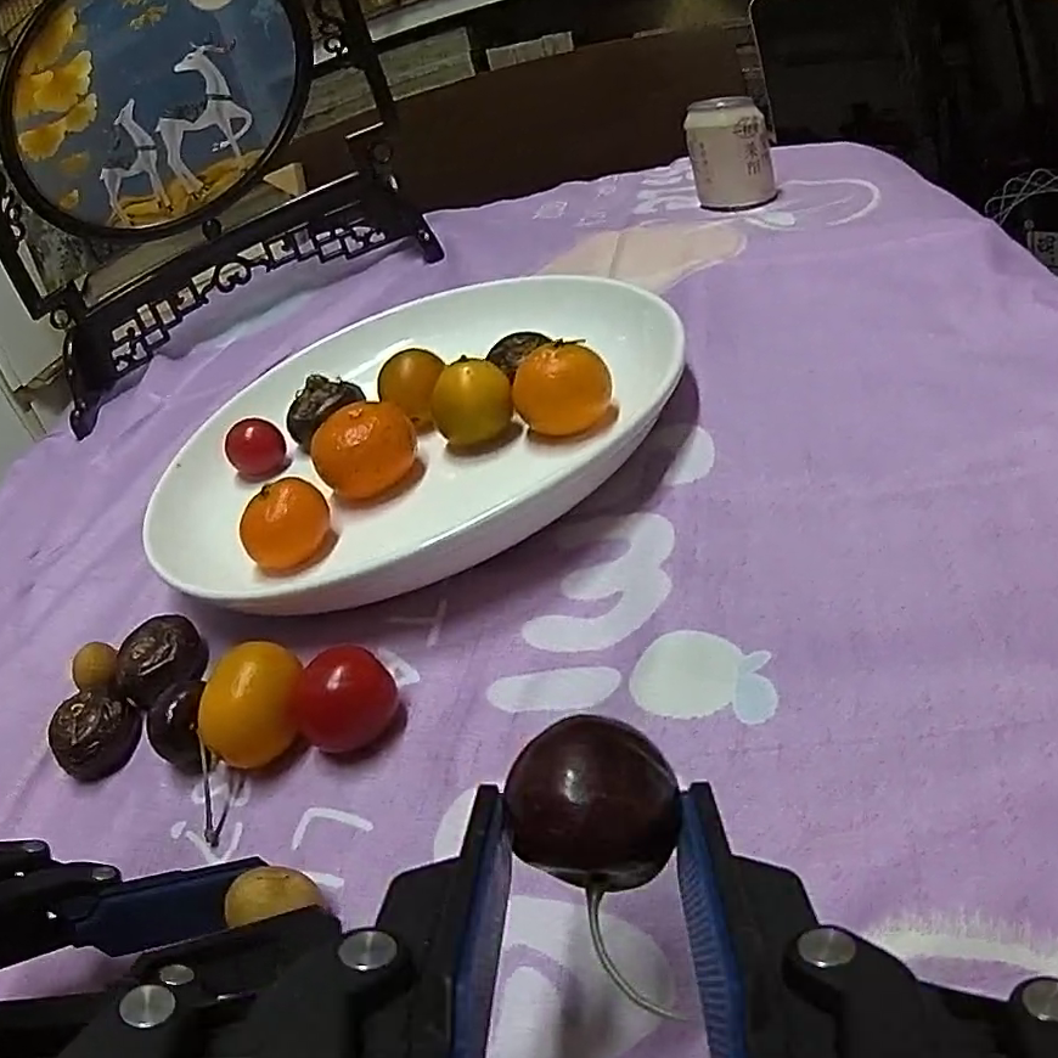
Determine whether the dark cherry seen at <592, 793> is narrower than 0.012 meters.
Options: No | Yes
No
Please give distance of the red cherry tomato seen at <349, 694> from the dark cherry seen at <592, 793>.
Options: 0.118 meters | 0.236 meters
0.118 meters
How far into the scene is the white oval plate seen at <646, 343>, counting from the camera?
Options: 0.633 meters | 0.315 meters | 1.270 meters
0.315 meters
